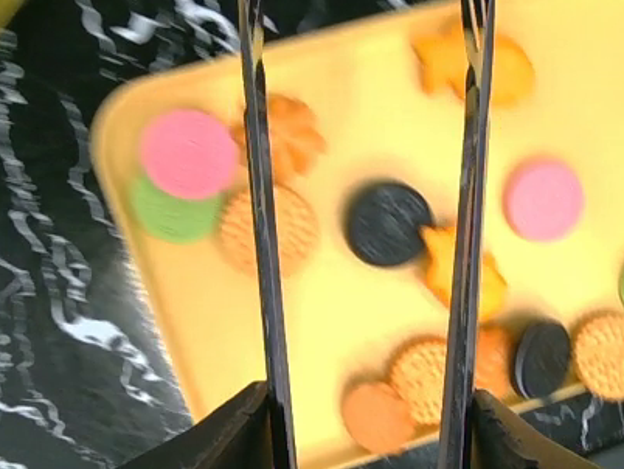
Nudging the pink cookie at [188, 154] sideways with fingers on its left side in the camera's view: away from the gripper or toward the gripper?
Toward the gripper
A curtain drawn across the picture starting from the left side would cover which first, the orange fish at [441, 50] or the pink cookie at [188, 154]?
The pink cookie
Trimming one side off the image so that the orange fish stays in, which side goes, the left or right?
Left
